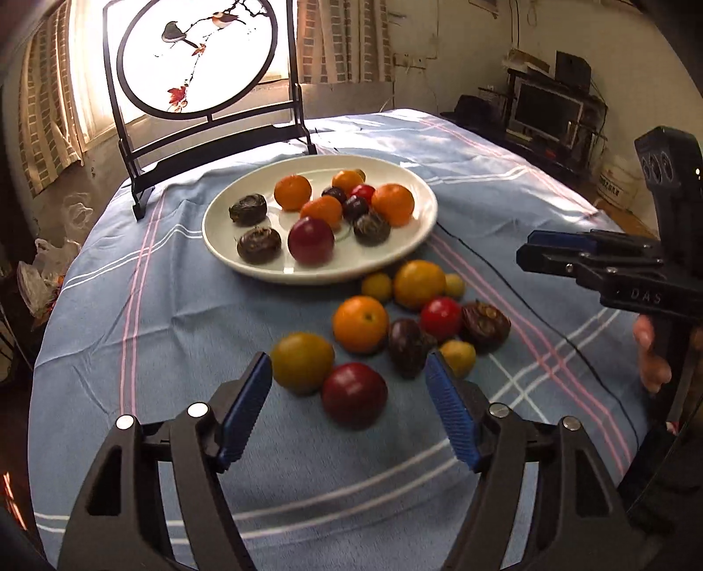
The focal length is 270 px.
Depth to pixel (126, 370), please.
About 168 millimeters.
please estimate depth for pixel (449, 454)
About 132 millimeters.
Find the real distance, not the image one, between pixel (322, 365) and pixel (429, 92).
About 1517 millimeters.
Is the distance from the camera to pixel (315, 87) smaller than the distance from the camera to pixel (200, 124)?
No.
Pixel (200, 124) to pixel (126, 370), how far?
About 430 millimeters.
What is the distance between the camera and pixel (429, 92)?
About 1114 millimeters.
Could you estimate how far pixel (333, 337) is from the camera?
About 195 millimeters.
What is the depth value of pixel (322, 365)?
About 156 millimeters.
